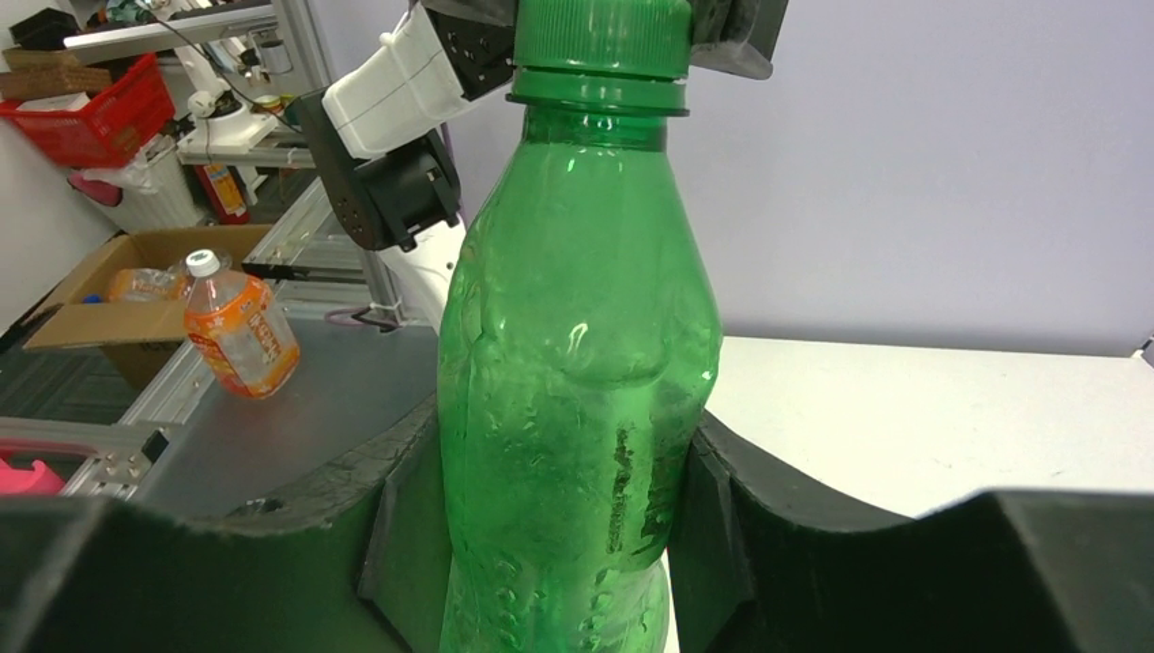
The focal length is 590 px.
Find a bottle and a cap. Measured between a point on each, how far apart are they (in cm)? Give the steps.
Bottle: pixel (583, 325), depth ≈ 9.6 cm
Cap: pixel (202, 261), depth ≈ 66.2 cm
Gap in the image plane ≈ 42.7 cm
Depth gap = 66.2 - 9.6 = 56.6 cm
Straight-line distance = √(gap in the image plane² + depth gap²) = √(42.7² + 56.6²) = 70.9 cm
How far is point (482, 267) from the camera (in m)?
0.101
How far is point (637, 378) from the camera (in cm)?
9.9
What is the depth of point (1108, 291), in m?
0.718
